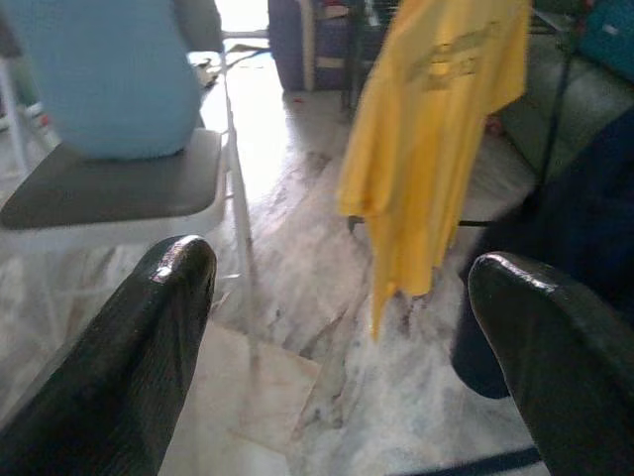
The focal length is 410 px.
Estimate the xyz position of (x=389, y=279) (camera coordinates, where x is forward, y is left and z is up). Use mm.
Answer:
(762, -133, -77)

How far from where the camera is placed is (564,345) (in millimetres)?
69

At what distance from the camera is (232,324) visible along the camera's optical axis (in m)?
0.963

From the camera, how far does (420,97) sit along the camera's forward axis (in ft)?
1.714

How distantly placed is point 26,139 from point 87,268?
1.328 ft

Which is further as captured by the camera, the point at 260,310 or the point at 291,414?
the point at 260,310

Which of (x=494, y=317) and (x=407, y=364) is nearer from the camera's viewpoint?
(x=494, y=317)

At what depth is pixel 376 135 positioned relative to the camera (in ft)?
1.625

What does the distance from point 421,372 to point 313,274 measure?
1.221 ft

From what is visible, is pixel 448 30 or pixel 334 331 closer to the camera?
pixel 448 30

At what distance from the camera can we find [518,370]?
8.3cm

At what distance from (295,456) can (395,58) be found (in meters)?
0.700

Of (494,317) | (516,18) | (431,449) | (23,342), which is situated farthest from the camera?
(23,342)

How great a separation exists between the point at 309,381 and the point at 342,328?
15.2 cm

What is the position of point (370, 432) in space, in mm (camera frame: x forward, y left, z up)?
(785, -101, -381)

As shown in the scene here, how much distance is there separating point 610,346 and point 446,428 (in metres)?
0.836

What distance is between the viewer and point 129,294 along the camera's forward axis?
0.071 meters

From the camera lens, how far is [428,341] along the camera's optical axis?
931 millimetres

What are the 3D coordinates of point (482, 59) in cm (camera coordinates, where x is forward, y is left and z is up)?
(57.9, -23.7, 25.9)

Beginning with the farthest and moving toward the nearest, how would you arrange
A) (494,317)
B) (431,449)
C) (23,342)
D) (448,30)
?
(23,342) > (431,449) > (448,30) > (494,317)

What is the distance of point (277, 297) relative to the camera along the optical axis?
102.2 cm

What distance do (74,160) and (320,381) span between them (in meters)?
0.667

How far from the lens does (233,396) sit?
0.839m
